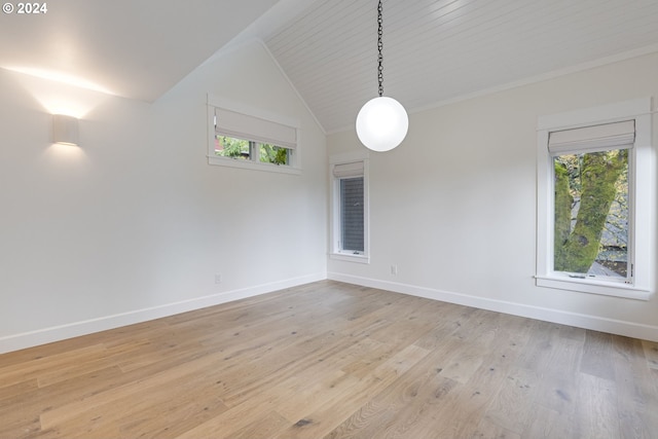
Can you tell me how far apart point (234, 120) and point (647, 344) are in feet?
16.1

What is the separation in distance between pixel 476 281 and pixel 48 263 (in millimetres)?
4490

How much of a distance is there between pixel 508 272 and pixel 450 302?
80cm

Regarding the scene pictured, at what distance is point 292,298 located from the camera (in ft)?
13.5

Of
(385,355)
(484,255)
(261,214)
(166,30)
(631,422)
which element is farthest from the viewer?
(261,214)

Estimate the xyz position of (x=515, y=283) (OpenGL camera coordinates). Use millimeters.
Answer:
(2121, -724, -3432)

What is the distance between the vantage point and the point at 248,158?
4266 millimetres

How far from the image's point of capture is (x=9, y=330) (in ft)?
8.46

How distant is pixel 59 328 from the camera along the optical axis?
279 centimetres

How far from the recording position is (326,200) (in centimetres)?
535

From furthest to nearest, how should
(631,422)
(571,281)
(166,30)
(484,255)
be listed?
(484,255) → (571,281) → (166,30) → (631,422)

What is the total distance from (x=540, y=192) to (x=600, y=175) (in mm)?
538

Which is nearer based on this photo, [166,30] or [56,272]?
[166,30]

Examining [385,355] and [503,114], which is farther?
[503,114]

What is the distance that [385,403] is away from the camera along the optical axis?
1.87 meters

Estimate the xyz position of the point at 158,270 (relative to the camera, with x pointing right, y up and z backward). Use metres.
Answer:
(-1.91, -0.58, -3.40)

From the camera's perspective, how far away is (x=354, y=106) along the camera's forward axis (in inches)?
181

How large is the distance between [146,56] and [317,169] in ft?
10.1

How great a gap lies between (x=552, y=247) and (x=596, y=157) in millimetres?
993

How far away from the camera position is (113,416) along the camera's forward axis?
1.74 m

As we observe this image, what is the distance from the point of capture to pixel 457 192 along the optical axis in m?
3.87

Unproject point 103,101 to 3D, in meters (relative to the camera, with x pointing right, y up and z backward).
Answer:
(-2.28, 1.19, -3.04)
